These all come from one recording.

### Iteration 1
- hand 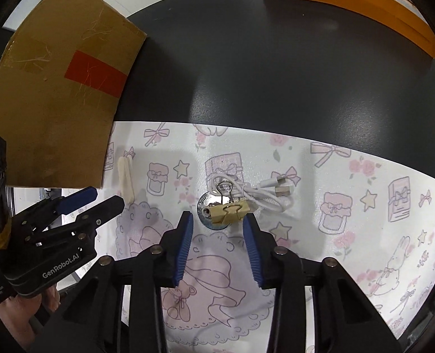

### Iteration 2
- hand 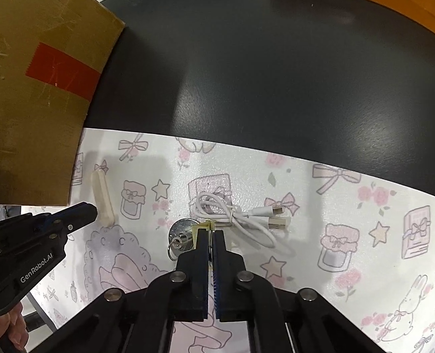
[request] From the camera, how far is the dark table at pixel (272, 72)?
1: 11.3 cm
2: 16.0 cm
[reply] 2
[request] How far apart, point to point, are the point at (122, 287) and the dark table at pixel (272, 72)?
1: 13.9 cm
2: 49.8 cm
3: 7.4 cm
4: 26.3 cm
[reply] 4
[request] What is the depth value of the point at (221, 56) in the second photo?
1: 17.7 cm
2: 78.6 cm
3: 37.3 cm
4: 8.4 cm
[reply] 1
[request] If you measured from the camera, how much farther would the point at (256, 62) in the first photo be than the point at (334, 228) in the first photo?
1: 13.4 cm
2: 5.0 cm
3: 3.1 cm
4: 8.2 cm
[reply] 3
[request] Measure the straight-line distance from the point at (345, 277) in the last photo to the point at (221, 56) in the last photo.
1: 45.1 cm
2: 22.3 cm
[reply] 2
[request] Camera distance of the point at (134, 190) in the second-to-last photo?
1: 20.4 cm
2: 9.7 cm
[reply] 1
